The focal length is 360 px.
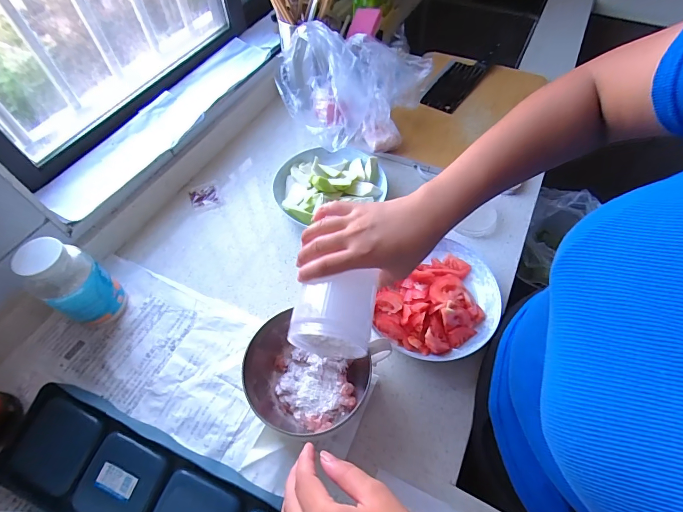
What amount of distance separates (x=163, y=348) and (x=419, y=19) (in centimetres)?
112.9

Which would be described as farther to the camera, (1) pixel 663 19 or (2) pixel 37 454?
(1) pixel 663 19

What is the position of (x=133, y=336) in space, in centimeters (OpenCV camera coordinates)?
(-29.5, 11.5, 51.7)

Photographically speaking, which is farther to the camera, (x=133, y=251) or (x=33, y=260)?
(x=133, y=251)

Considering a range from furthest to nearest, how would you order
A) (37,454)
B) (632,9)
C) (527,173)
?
(632,9)
(37,454)
(527,173)

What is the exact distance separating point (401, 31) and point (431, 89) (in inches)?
7.62

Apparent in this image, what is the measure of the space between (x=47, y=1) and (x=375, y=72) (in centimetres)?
57.3

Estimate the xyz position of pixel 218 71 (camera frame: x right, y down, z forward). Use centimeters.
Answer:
(-25.5, -38.1, 75.2)

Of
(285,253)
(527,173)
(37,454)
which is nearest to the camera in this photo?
(527,173)

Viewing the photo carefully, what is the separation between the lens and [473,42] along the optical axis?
1.209 metres

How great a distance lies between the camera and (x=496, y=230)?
61.7 cm

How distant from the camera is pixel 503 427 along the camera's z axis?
386mm

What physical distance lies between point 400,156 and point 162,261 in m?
0.461

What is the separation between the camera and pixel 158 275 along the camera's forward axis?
56.9cm

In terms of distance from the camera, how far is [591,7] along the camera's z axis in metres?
1.103

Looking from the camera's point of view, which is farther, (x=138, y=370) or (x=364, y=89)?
(x=364, y=89)

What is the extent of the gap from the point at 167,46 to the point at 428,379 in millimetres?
910

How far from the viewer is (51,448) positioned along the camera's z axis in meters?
0.425

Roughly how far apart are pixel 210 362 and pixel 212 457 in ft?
0.379

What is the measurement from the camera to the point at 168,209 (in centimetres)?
65.2

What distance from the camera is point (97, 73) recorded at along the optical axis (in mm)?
716

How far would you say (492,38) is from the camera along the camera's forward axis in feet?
3.931

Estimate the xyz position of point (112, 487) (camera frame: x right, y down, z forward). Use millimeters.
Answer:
(-249, 251, 395)
